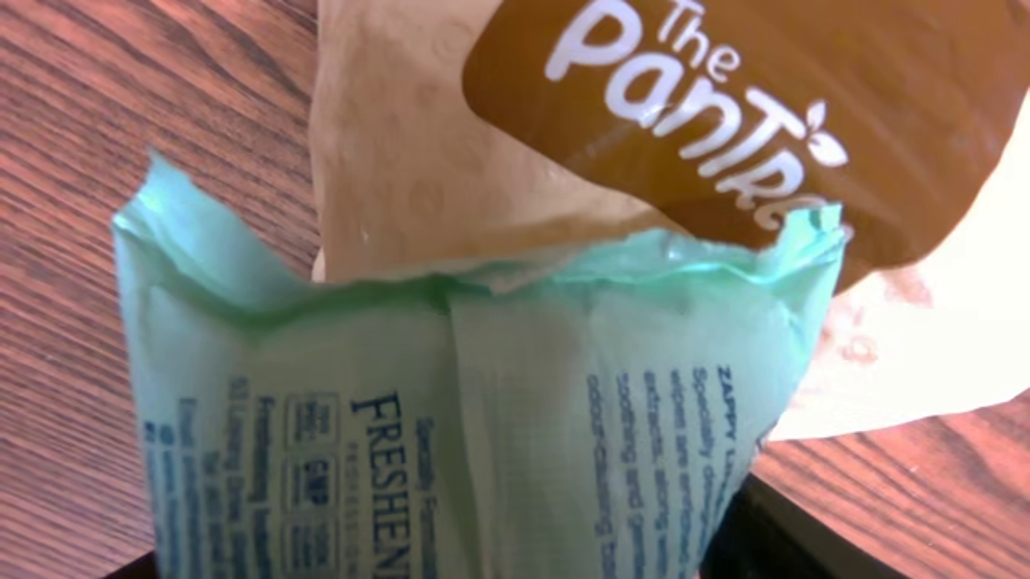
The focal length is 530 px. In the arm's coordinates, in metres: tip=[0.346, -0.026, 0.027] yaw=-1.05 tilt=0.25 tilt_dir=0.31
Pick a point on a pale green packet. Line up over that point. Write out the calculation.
Pale green packet: at (441, 423)
Spot straight below the gripper: (504, 395)
Offset right in the picture ≈ -0.009 m
Offset up in the picture ≈ 0.026 m, after correcting for the viewing angle (in raw pixels, the point is below the landing spot)
Picture right, in the arm's axes = (cos(yaw), sin(yaw)) = (cos(-1.05), sin(-1.05)) = (0.498, -0.867)
Picture up, in the arm's axes = (-sin(yaw), cos(yaw)) = (0.867, 0.498)
Move = offset right · picture right + offset up · picture up = -0.009 · (0.498, -0.867) + 0.026 · (0.867, 0.498) = (0.018, 0.021) m
New position = tip + move = (0.346, -0.026) + (0.018, 0.021) = (0.364, -0.005) m
Distance to move = √(0.018² + 0.021²) = 0.028 m
Lined up before moving (within 0.02 m)? 0.028 ≥ 0.02, so no
